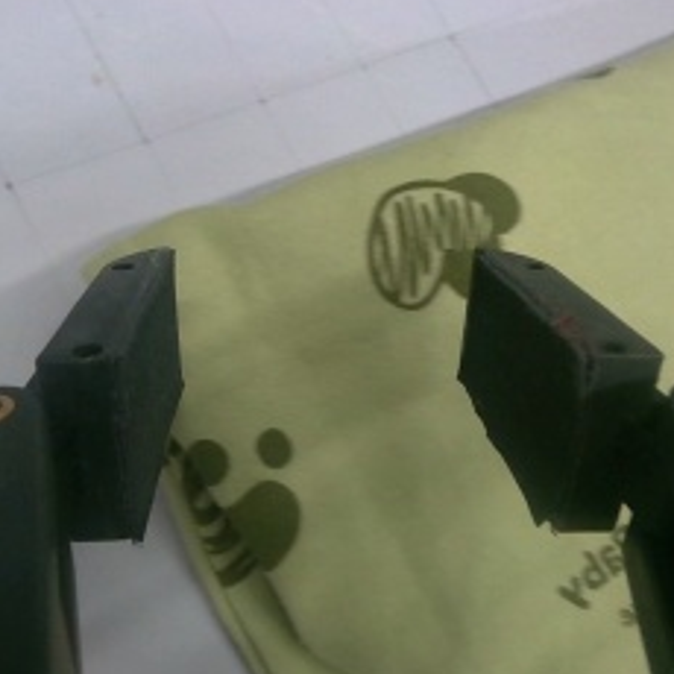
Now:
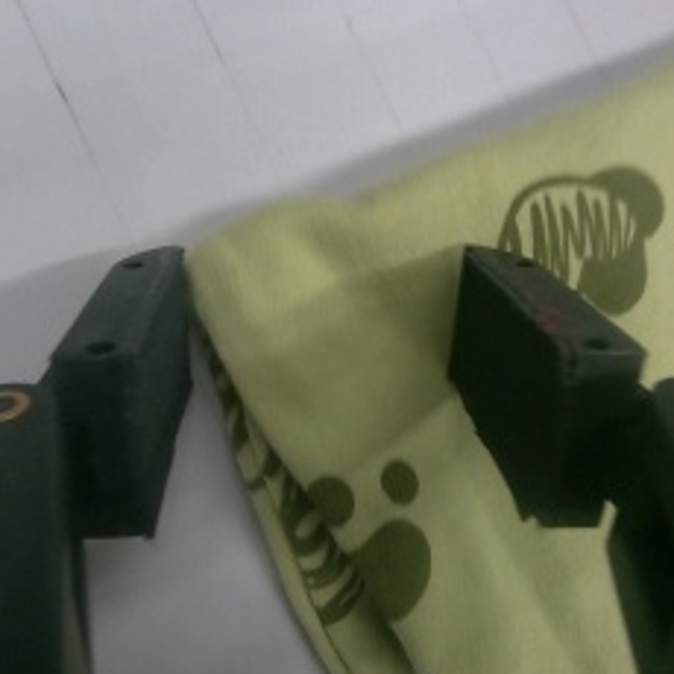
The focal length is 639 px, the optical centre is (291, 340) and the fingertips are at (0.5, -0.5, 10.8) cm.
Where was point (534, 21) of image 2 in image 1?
[432, 74]
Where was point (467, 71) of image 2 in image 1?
[367, 122]
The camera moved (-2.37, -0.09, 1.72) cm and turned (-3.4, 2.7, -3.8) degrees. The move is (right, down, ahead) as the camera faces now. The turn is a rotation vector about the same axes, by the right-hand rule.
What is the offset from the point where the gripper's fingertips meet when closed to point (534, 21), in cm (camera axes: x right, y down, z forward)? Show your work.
Match in image 1: (432, 74)
Lens distortion: small
Corrected for the turn = (432, 74) rotated by (3.4, -2.7, 3.8) degrees = (423, 41)
Shift in x = 423 - 534 = -111 px
Pixels from centre = 423 - 291 = 132 px
Depth = (focal length × move right - pixels from centre × move ahead) / shift = (639 × (-2.37) - 132 × 1.72) / (-111) = (-1514.43 - 227.04) / (-111) = -1741.47 / (-111) = 15.7 cm
Right of the camera = (x - centre x) × depth / focal length = (534 - 291) × 15.7 / 639 = 6.0 cm
Down from the camera = (y - centre y) × depth / focal length = (21 - 340) × 15.7 / 639 = -7.8 cm
Offset = (right, down, depth) - fingertips = (6.0, -7.8, 15.7) - (0.5, -0.5, 10.8) = (5.5, -7.3, 4.9) cm
Between the fingers? no
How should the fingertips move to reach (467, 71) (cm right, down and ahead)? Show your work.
Match in image 1: (367, 122)
Lens distortion: small
Corrected for the turn = (367, 122) rotated by (3.4, -2.7, 3.8) degrees = (354, 85)
Shift in x = 354 - 467 = -113 px
Pixels from centre = 354 - 291 = 63 px
Depth = (focal length × move right - pixels from centre × move ahead) / shift = (639 × (-2.37) - 63 × 1.72) / (-113) = (-1514.43 - 108.36) / (-113) = -1622.79 / (-113) = 14.4 cm
Right of the camera = (x - centre x) × depth / focal length = (467 - 291) × 14.4 / 639 = 4.0 cm
Down from the camera = (y - centre y) × depth / focal length = (71 - 340) × 14.4 / 639 = -6.1 cm
Offset = (right, down, depth) - fingertips = (4.0, -6.1, 14.4) - (0.5, -0.5, 10.8) = (3.5, -5.6, 3.6) cm
Between the fingers? no
